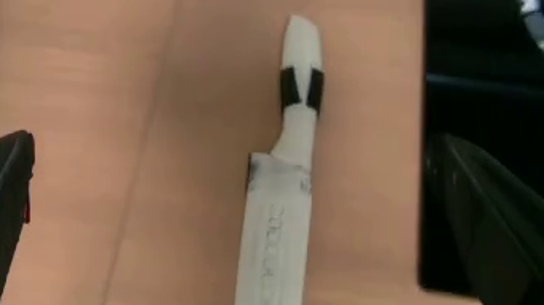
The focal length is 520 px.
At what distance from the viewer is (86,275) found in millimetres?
337

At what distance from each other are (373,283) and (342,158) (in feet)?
0.295

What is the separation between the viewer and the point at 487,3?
0.452 meters

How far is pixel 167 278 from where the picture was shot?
0.341 meters

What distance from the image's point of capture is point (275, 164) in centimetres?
36.5

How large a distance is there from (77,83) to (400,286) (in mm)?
278

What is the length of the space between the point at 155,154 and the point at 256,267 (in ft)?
0.366

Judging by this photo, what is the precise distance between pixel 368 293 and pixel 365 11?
0.226 m

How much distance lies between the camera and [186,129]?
387 millimetres

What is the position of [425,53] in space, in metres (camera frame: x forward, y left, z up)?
(0.429, -0.117, 0.078)

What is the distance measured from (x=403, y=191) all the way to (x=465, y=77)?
0.110m

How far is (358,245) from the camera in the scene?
14.25 inches

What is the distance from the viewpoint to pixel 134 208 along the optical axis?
35.8 centimetres

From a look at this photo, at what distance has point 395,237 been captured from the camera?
1.202ft

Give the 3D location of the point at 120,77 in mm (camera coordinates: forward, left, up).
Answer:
(401, 120, 60)

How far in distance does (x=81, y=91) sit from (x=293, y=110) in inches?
6.47

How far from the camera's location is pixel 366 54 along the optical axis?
1.393ft

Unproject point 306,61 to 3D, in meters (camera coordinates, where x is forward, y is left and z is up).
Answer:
(0.393, -0.024, 0.068)
